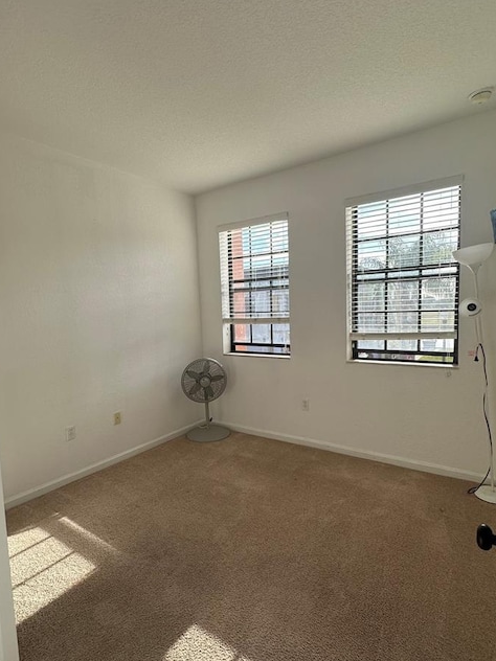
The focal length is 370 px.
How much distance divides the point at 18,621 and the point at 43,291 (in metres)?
2.14

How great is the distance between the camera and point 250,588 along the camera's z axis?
1.83 meters

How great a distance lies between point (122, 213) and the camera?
3.48 metres

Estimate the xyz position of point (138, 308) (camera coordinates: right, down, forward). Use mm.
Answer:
(-1079, -211, 3638)

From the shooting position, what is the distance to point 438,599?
1750 mm

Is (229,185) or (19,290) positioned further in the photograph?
(229,185)

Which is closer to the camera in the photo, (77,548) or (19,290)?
(77,548)

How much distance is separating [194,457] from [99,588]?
1645mm

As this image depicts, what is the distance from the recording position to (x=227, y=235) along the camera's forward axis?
4.14 m

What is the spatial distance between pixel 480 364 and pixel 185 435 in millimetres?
2851

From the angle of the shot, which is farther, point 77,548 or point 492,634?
point 77,548

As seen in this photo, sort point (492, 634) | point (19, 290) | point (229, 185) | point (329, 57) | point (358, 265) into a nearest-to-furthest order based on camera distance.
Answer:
point (492, 634) → point (329, 57) → point (19, 290) → point (358, 265) → point (229, 185)

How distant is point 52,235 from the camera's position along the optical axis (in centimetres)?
295

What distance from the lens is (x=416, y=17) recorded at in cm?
175

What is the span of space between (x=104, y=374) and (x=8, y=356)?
0.82 metres

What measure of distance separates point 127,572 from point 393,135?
11.6 feet

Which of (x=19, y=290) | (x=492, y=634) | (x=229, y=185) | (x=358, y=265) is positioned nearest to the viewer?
(x=492, y=634)

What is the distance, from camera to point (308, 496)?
2.70m

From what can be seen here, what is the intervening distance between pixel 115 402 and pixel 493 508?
120 inches

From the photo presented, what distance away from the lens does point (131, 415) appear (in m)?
3.55

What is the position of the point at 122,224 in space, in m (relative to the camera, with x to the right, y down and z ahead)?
(-1.17, -0.98, 3.48)

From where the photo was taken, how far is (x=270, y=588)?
71.9 inches

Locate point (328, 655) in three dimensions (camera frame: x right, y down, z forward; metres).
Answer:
(0.32, 1.31, 1.46)
